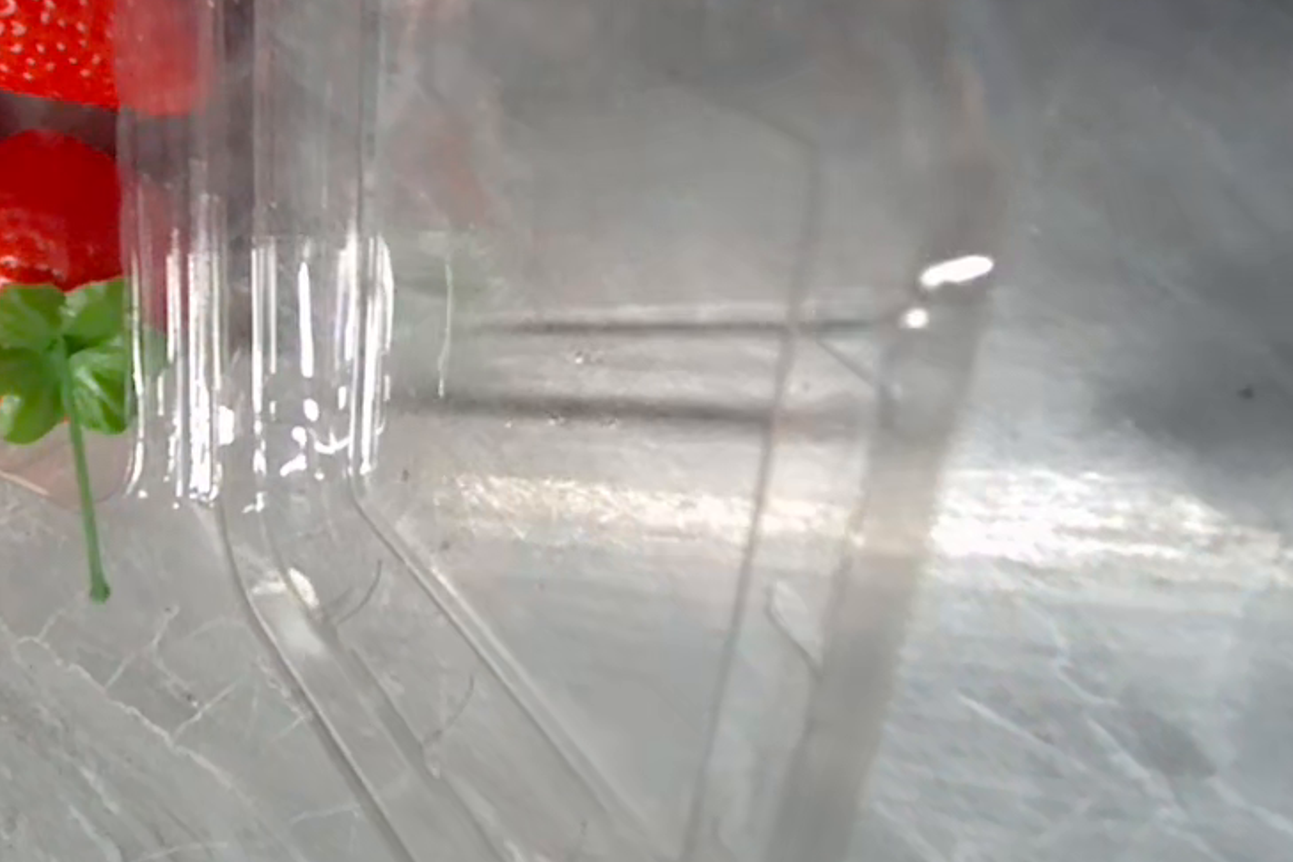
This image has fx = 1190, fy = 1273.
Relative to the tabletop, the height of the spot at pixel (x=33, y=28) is 31 mm.
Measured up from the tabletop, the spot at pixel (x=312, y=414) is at 0 mm.
